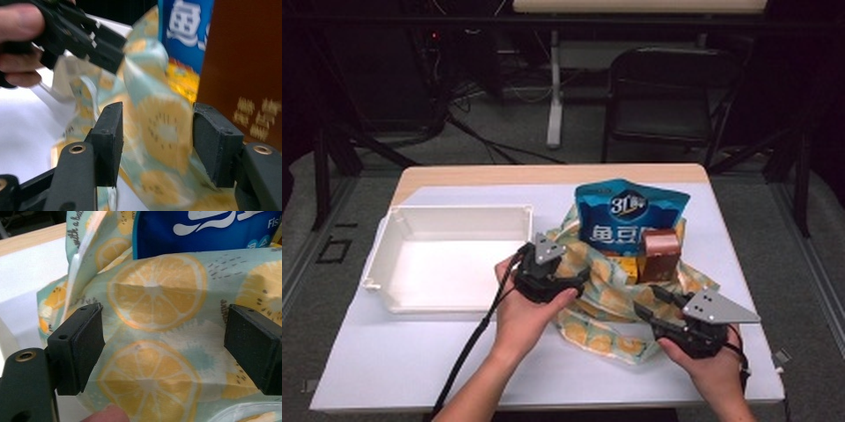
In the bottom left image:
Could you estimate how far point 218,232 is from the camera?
11.5 centimetres

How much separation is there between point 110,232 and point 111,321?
0.045 metres

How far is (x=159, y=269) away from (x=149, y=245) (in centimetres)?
2.1

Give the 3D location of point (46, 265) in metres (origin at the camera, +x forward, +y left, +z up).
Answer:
(0.290, 0.140, 0.077)

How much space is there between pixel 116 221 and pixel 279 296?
0.091m

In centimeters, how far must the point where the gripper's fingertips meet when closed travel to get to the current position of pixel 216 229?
6.6

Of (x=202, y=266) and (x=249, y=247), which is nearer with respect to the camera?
(x=202, y=266)

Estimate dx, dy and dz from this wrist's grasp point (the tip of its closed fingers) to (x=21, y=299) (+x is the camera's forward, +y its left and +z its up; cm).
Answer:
(13.4, 16.6, 2.8)

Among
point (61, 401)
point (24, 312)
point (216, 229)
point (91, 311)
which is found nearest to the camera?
point (91, 311)

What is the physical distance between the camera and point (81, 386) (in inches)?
2.92

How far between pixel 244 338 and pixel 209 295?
0.025m

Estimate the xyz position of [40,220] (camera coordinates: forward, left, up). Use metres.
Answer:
(1.703, 0.879, 0.844)

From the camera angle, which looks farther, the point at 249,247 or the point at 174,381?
the point at 249,247

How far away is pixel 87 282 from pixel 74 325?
31mm

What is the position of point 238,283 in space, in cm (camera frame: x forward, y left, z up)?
(8.8, -4.6, 1.6)

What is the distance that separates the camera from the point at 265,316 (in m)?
0.091

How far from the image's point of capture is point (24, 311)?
0.764ft

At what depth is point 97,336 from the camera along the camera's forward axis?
0.297 ft

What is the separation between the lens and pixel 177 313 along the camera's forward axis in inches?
4.13

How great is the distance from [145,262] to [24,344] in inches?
6.85

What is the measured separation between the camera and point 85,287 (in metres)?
0.102

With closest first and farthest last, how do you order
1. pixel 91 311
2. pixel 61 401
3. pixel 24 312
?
1. pixel 91 311
2. pixel 61 401
3. pixel 24 312

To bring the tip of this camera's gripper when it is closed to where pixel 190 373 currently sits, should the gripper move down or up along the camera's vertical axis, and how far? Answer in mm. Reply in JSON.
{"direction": "down", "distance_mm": 25}

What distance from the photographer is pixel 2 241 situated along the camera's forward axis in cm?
35.7

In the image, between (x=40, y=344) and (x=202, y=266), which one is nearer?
(x=202, y=266)

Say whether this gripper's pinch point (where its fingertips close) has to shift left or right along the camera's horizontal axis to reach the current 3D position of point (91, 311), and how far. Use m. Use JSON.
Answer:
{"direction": "left", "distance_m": 0.040}

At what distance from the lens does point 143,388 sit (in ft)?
0.347
